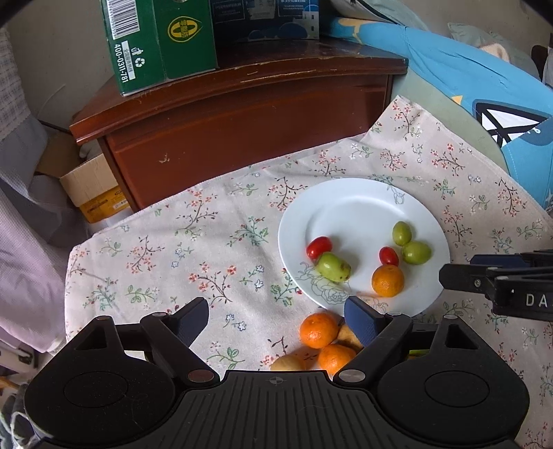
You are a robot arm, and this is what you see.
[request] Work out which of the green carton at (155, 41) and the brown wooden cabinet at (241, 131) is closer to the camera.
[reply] green carton
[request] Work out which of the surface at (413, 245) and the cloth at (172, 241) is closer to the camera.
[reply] surface at (413, 245)
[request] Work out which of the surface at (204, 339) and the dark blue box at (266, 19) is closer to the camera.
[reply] surface at (204, 339)
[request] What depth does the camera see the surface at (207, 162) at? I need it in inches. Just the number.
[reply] 13.3
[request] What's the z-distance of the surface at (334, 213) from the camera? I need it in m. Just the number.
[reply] 0.319
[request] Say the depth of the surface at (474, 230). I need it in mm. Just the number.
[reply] 296
